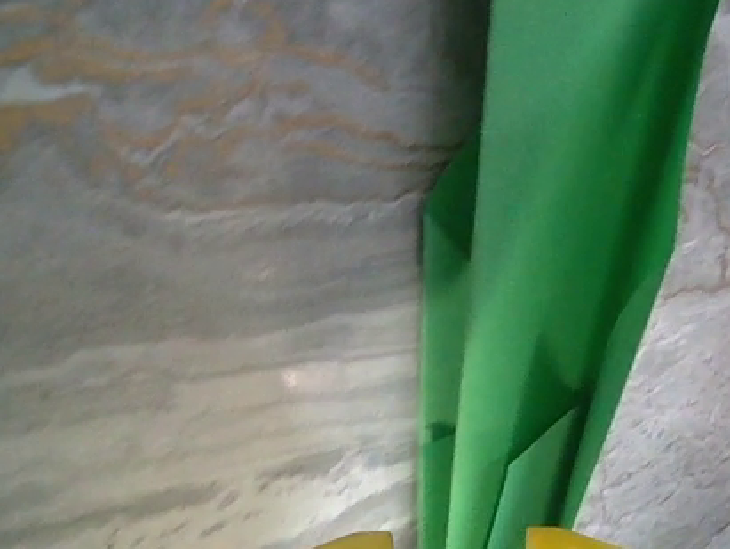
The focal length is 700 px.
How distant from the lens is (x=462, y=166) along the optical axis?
0.108m

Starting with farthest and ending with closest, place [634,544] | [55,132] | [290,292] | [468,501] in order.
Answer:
[634,544], [468,501], [290,292], [55,132]

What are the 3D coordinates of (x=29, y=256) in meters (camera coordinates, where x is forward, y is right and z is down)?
(0.074, -0.034, -0.002)

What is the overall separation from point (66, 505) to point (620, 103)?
0.361 feet

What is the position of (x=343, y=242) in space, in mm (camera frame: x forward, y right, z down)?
(98, -3, -4)

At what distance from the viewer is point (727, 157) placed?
0.163 metres

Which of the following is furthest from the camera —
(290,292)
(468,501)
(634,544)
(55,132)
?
(634,544)

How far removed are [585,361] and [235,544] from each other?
73 mm

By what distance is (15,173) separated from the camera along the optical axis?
0.072m

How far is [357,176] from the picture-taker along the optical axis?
9.7cm

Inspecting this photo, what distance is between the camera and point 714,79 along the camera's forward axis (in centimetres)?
15.2

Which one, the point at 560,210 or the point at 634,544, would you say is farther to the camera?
the point at 634,544

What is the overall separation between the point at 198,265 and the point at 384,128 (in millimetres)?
32

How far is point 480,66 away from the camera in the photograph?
4.22 inches

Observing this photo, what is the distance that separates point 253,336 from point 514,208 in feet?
0.158

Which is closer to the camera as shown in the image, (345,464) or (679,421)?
(345,464)

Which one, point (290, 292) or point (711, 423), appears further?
point (711, 423)

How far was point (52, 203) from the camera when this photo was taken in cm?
7.5

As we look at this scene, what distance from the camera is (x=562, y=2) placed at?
113 mm

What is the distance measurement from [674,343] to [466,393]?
7.9cm

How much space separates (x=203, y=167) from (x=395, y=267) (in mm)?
33

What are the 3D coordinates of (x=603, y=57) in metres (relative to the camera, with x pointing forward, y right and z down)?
(0.121, 0.042, -0.039)

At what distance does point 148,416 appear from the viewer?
8.5cm
